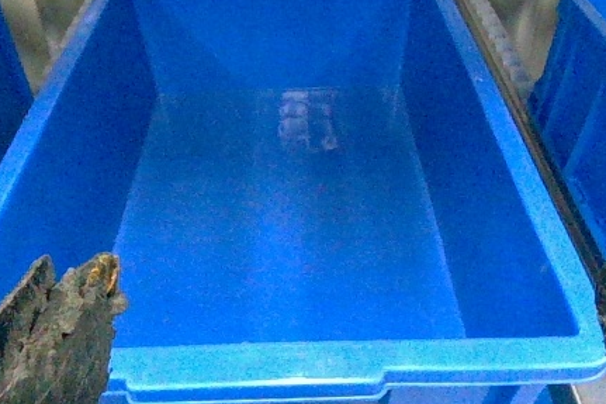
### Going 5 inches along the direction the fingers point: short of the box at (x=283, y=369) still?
Nope

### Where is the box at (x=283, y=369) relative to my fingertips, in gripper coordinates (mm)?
Shift 21 millimetres to the left, 149 millimetres down and 98 millimetres forward.

